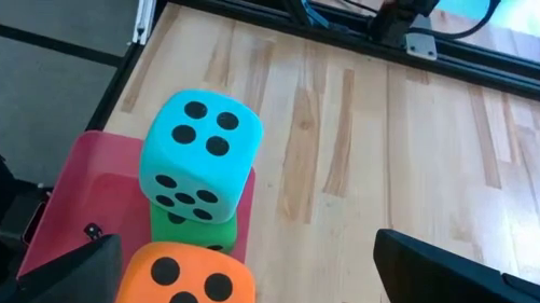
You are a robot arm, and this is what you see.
- The teal die at (202, 150) doesn't move. Which direction in the frame, up or down, does the green die at (191, 229) have to travel to reach it?
= up
- With an aperture of 4.2cm, is the gripper too narrow for the teal die at (202, 150)? Write 1 for yes and 0 for no.
= 1
